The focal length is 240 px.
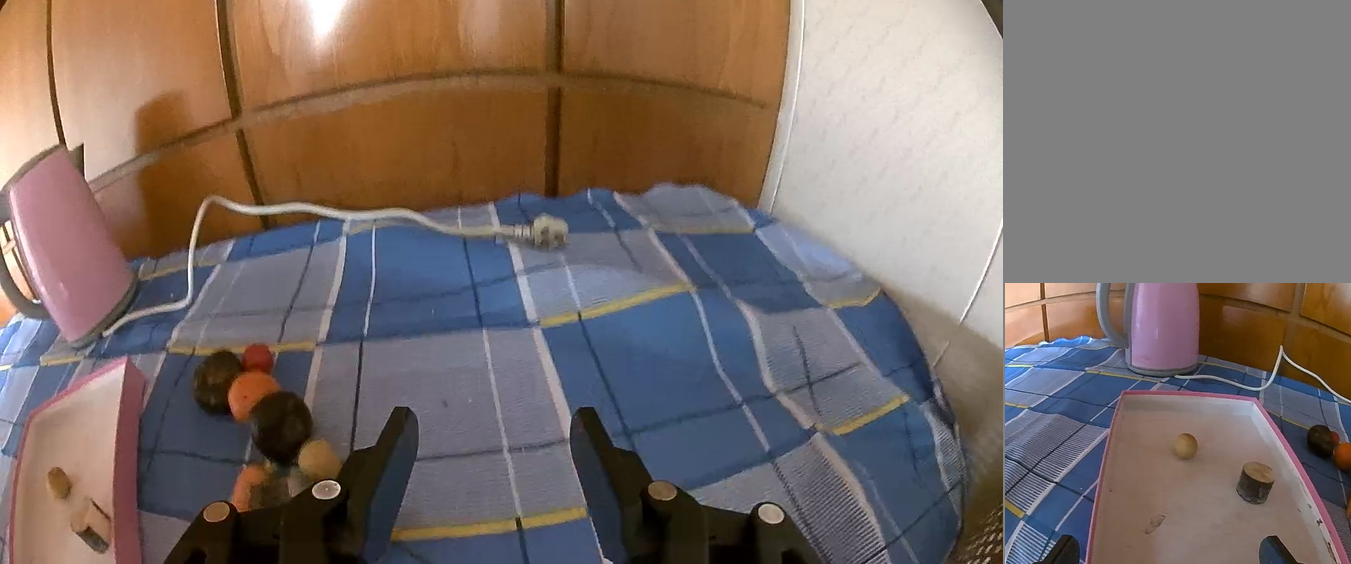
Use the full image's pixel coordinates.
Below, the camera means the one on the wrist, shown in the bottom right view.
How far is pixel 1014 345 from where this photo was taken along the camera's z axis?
32.48 inches

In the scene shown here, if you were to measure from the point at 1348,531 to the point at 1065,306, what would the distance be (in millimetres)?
897

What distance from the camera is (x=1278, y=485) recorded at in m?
0.23

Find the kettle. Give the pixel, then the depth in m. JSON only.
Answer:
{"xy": [1163, 316], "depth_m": 0.405}

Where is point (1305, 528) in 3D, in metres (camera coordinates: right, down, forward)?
(0.122, 0.093, 0.189)

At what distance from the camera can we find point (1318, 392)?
487 mm

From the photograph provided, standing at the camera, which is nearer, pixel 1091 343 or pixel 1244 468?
pixel 1244 468

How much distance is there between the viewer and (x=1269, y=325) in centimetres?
52.1

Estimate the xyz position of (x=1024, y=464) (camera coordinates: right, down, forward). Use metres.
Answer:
(-0.173, 0.039, 0.232)

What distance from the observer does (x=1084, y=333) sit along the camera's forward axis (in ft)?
2.35

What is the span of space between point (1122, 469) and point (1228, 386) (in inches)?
11.05

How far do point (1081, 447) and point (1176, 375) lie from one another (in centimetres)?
24.9

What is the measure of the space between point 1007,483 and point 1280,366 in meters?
0.59

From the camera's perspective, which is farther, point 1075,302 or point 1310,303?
point 1075,302

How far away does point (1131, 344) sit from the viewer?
0.44m

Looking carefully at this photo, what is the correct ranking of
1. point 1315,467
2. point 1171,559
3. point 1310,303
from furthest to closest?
point 1310,303, point 1315,467, point 1171,559

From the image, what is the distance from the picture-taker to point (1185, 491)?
22.0 centimetres

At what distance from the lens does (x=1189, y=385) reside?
42.8 cm

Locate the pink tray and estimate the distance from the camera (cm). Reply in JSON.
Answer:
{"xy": [1249, 528], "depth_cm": 18.8}
